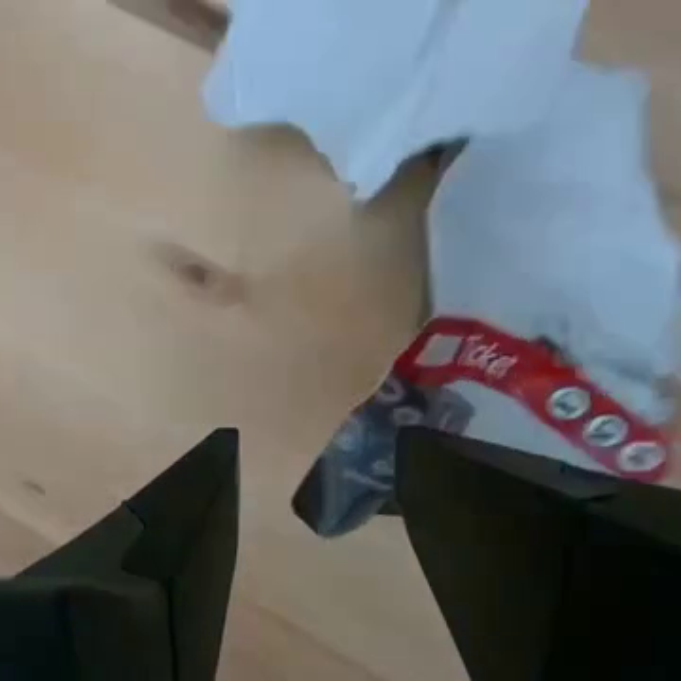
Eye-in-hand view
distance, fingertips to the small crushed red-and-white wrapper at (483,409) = 47 millimeters
